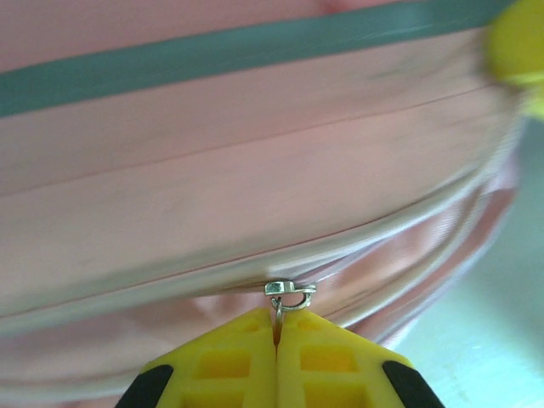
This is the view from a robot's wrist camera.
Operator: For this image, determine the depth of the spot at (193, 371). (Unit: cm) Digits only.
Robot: 6.2
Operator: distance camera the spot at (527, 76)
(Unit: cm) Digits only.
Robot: 8.5
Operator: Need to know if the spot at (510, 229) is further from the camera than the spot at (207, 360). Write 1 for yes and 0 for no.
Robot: 1
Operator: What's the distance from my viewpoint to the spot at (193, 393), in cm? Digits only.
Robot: 5.8
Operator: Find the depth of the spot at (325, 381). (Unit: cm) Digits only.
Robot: 6.0
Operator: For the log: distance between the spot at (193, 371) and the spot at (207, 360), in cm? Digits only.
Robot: 0.7
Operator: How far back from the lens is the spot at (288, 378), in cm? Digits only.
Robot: 6.0
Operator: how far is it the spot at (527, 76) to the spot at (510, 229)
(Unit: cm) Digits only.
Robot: 19.2
